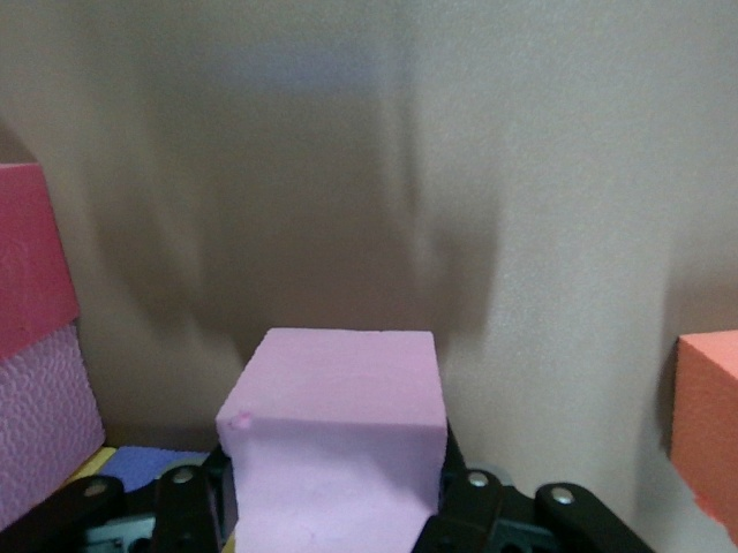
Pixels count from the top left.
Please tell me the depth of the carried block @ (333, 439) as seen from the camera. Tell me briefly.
Looks like 115 millimeters.
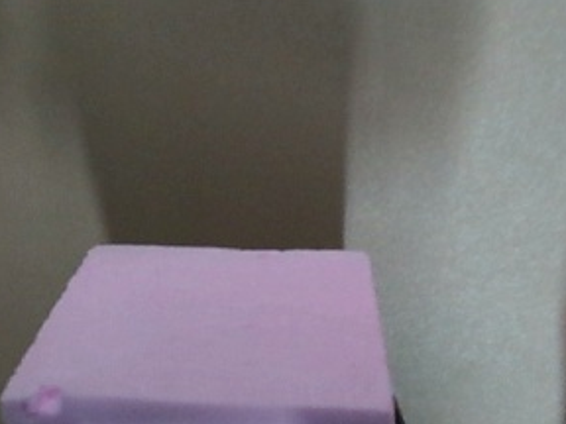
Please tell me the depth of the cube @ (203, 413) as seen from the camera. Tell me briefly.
Looks like 119 millimeters.
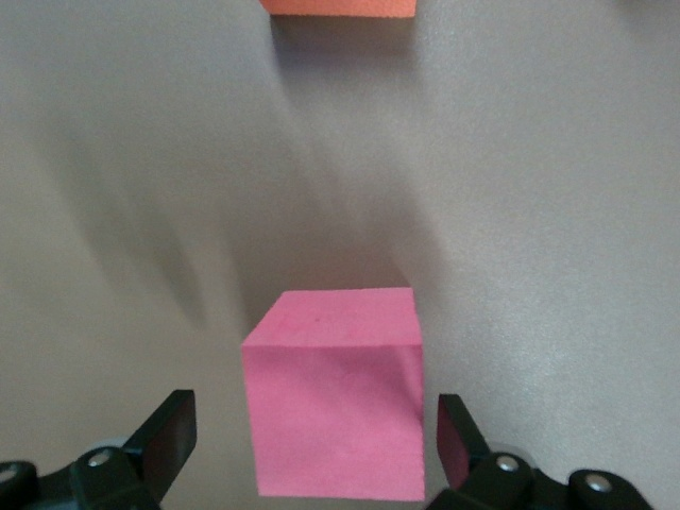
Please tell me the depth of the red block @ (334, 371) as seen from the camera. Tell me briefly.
Looks like 133 millimeters.
